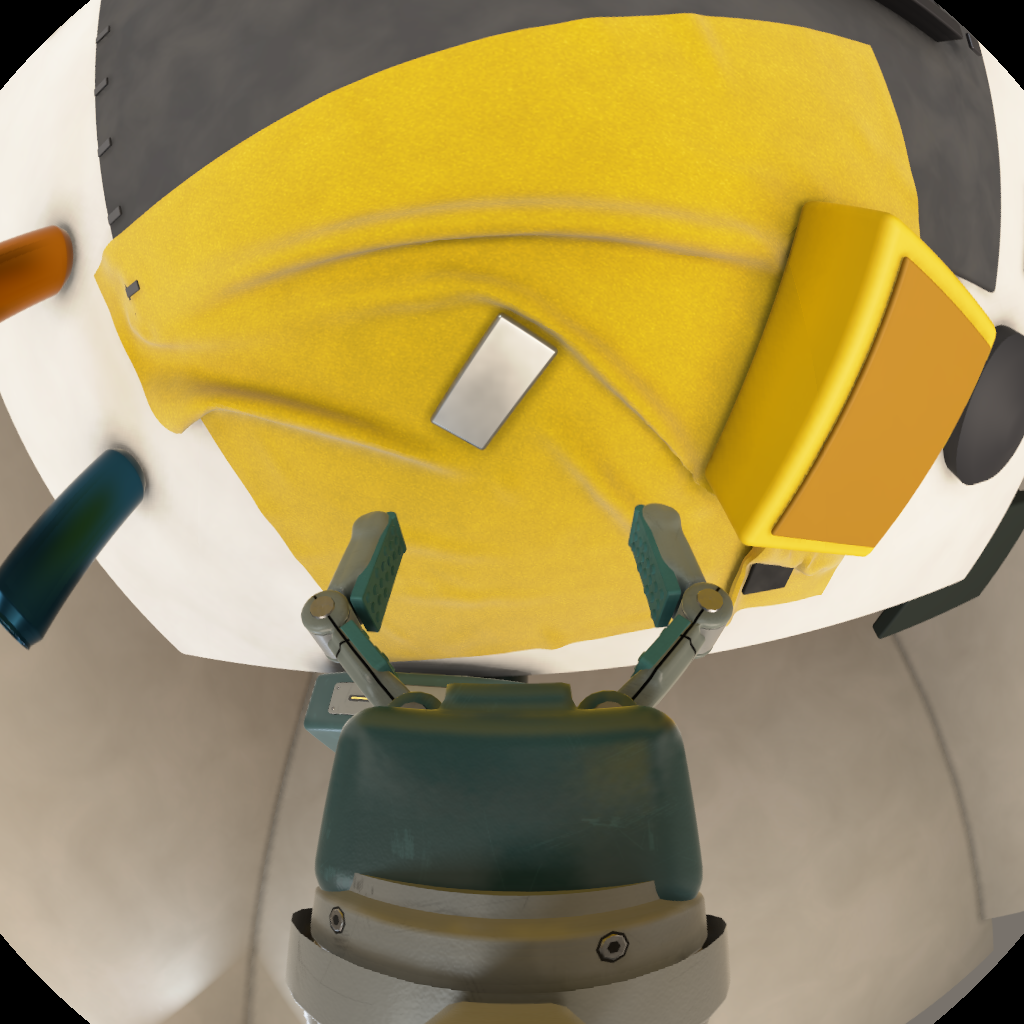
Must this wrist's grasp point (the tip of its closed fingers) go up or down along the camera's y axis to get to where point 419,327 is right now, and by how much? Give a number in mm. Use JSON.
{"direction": "up", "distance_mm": 107}

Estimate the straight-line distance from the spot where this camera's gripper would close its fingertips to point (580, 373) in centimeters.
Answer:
13.7

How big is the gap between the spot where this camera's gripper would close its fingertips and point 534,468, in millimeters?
148

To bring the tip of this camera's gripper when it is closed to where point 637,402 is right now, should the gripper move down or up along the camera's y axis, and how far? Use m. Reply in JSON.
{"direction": "up", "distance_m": 0.068}

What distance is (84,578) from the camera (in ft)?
2.113

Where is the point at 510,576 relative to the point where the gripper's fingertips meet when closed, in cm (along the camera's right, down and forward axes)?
(-0.2, 5.0, 21.2)

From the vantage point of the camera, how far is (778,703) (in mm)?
1319

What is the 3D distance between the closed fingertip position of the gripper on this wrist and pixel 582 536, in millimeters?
190

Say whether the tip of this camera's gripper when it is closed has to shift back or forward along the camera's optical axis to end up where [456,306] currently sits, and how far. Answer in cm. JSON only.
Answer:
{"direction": "forward", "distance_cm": 7.5}

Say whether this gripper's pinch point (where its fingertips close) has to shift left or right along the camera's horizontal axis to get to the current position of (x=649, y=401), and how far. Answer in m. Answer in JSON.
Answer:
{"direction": "right", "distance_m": 0.080}

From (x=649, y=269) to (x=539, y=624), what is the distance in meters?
0.314

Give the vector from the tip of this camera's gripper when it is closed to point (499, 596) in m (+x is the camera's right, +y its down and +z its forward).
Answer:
(-0.012, 0.071, 0.228)

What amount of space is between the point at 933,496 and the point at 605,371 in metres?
0.425

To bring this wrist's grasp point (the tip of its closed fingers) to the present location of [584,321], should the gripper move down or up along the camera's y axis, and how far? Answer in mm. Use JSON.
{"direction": "up", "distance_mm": 108}

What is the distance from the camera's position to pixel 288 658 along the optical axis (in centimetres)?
45.8

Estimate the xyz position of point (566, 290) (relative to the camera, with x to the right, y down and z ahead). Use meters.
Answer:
(0.029, -0.118, 0.190)

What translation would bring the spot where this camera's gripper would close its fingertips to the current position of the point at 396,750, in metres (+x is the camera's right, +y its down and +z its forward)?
(-0.018, 0.031, -0.070)

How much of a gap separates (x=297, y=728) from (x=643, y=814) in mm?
2067

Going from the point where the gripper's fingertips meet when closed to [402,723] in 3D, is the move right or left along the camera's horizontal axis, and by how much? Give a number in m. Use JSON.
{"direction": "left", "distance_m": 0.018}

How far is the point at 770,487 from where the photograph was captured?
182mm
